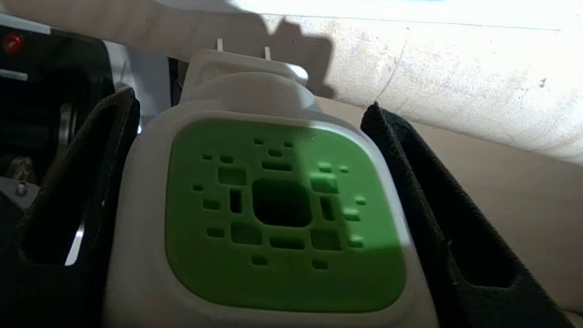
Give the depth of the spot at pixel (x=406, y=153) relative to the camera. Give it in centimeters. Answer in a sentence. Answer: The camera is separated from the spot at pixel (x=406, y=153) by 11.4 cm.
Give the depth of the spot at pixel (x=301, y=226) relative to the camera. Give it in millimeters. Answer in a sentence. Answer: The spot at pixel (x=301, y=226) is at a depth of 86 mm.
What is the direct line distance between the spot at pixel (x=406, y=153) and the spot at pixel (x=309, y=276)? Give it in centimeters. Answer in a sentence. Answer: The distance from the spot at pixel (x=406, y=153) to the spot at pixel (x=309, y=276) is 4.7 cm.
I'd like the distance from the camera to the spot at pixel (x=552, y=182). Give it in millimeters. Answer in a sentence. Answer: The spot at pixel (x=552, y=182) is at a depth of 1242 mm.
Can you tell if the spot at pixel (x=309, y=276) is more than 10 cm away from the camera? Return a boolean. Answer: False
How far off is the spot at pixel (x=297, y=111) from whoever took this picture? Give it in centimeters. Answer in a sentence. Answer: Looking through the camera, the spot at pixel (x=297, y=111) is about 10.9 cm away.
